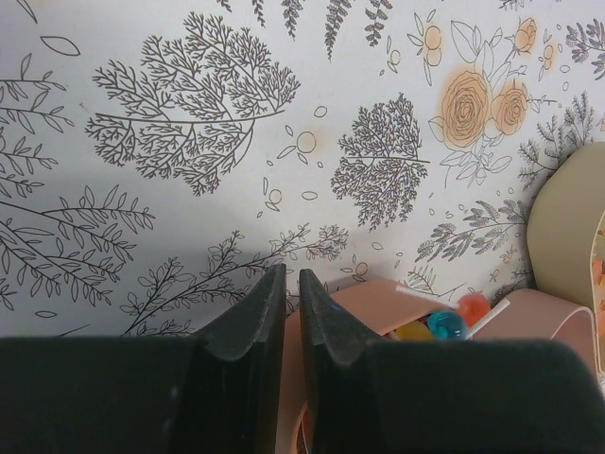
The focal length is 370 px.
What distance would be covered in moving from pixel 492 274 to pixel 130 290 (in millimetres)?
227

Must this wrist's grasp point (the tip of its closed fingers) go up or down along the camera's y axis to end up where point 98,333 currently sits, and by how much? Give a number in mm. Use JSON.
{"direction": "down", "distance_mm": 19}

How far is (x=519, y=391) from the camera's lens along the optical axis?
0.031 m

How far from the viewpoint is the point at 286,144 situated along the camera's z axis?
14.9cm

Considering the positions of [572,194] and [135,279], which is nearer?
[135,279]

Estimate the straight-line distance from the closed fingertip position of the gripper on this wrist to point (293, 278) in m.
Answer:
0.020

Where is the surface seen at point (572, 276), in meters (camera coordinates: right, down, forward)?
(0.177, 0.029, 0.234)

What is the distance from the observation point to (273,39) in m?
0.134

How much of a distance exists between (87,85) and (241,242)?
0.246ft

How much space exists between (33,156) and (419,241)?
0.177 metres

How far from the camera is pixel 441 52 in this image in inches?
6.90

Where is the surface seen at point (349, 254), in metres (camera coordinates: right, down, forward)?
(0.026, 0.012, 0.181)

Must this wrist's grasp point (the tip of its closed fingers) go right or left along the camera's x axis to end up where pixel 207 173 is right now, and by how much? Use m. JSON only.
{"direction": "left", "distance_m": 0.031}

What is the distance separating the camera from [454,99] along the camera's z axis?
0.188 metres

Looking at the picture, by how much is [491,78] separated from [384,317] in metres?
0.141

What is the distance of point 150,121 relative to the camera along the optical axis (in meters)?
0.122

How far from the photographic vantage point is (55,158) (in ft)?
0.366

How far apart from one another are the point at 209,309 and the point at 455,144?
0.151m

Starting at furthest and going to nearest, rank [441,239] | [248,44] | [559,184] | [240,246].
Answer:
[559,184], [441,239], [240,246], [248,44]

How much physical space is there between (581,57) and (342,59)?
7.36 inches

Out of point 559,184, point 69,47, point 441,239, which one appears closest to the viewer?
point 69,47

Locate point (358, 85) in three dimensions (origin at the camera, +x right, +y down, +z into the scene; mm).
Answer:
(27, -62, 158)

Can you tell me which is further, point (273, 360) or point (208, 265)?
point (208, 265)

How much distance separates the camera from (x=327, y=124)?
0.155 metres

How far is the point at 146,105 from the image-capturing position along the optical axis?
120mm

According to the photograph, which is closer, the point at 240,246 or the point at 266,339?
the point at 266,339

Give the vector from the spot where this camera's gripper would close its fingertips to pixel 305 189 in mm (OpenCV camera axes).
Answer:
(6, -35, 9)
